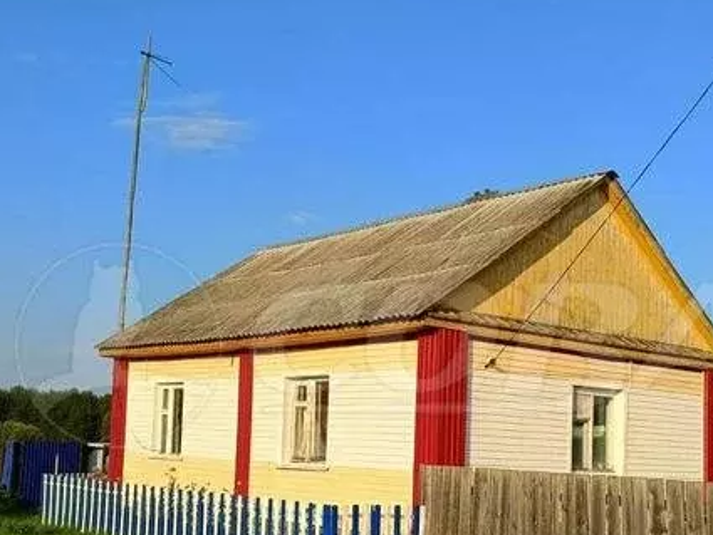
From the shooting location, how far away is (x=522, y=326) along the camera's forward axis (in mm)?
15070

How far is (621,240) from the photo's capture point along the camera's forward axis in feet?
57.3

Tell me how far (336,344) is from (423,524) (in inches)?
165

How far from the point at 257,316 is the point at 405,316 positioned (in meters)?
4.74

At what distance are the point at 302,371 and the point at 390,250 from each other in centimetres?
358

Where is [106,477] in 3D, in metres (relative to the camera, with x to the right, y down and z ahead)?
(-5.63, 4.74, 23.15)

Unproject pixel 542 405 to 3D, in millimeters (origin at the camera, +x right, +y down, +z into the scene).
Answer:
(2854, 2103, 15506)

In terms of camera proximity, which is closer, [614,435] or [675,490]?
[675,490]

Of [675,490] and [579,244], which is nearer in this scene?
[675,490]

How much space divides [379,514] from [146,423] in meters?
10.1

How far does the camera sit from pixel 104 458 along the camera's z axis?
95.3 feet

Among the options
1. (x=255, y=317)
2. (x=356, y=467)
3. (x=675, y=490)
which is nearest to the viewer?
(x=675, y=490)

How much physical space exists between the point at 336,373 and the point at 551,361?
333 centimetres

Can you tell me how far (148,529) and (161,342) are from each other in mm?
4901

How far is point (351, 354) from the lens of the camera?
1560 centimetres

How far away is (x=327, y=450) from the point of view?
15.8 metres

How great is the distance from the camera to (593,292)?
16.7 metres

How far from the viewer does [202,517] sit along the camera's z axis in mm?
14474

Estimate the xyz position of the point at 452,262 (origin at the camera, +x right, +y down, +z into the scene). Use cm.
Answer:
(149, -7, 1599)

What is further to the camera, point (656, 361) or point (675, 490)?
point (656, 361)

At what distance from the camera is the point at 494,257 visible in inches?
586

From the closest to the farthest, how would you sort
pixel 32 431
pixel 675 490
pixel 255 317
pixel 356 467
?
1. pixel 675 490
2. pixel 356 467
3. pixel 255 317
4. pixel 32 431

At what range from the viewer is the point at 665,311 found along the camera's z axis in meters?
18.0
